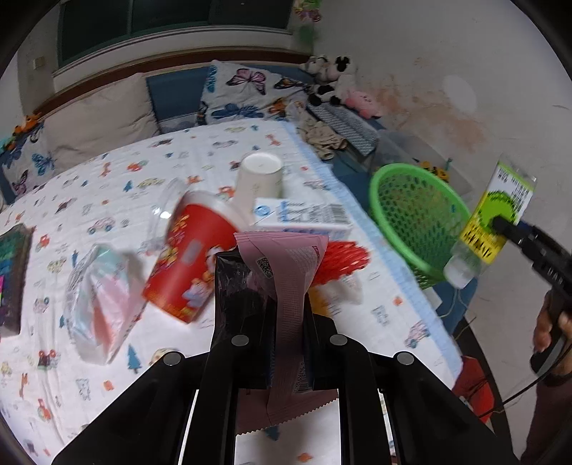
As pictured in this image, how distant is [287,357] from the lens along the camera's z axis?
0.096 m

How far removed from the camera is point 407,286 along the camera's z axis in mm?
278

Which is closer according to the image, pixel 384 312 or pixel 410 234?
pixel 384 312

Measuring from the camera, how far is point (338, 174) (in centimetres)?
93.2

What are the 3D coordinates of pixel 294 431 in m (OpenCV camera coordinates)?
(0.009, 0.184, 0.157)

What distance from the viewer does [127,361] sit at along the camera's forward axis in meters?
0.164

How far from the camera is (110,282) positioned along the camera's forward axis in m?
0.177

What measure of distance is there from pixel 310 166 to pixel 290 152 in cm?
5.9

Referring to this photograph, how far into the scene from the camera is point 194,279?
0.592 feet

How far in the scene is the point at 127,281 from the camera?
189 mm

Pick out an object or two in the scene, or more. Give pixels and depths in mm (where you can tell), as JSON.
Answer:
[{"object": "basket", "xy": [418, 222], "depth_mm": 491}, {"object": "bottle", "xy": [493, 222]}, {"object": "red cup", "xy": [193, 258], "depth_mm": 182}, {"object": "cartoon-print bed sheet", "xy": [107, 178], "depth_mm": 311}]

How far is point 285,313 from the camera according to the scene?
0.320 ft

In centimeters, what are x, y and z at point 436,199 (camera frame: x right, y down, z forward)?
(35.5, -10.2, 42.1)

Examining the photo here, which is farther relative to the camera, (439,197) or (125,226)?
(439,197)

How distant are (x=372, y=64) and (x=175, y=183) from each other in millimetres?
1333

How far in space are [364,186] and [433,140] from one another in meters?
0.447

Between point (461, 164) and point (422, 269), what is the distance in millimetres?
830

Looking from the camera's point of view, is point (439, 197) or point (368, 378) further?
point (439, 197)
